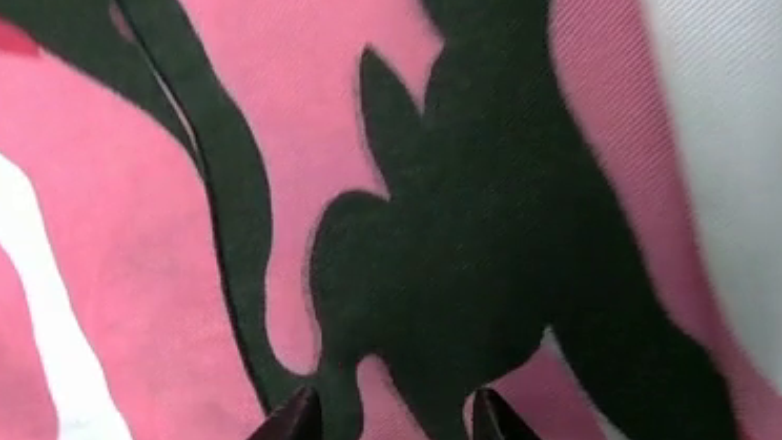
In which lateral direction, left or right, does the cloth seen at (650, 121) sit relative to the gripper?
right
In gripper-forward terms, how far away is the cloth seen at (650, 121) from the tips? [mm] Roughly is fine. Leave out the unit.
20
